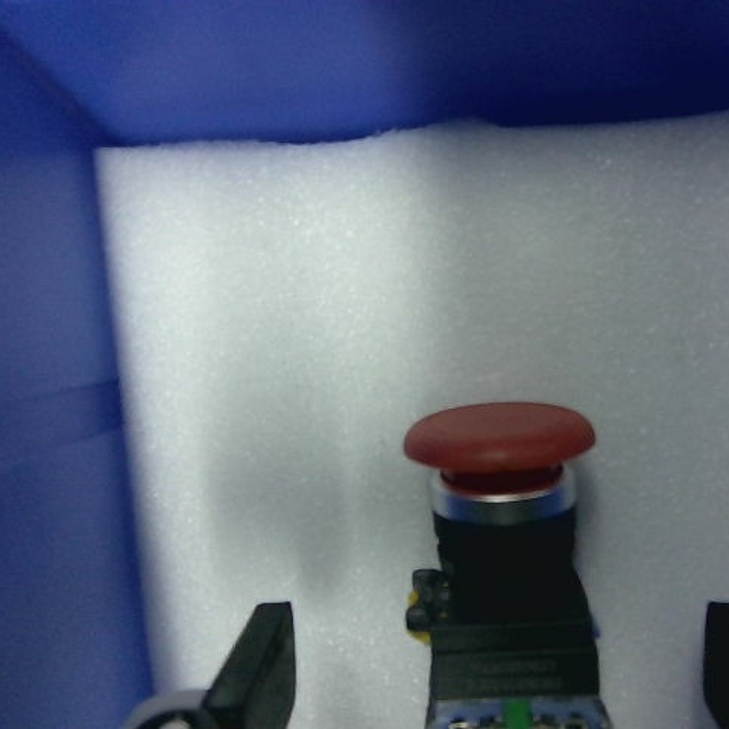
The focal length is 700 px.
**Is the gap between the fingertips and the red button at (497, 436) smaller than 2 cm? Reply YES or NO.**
NO.

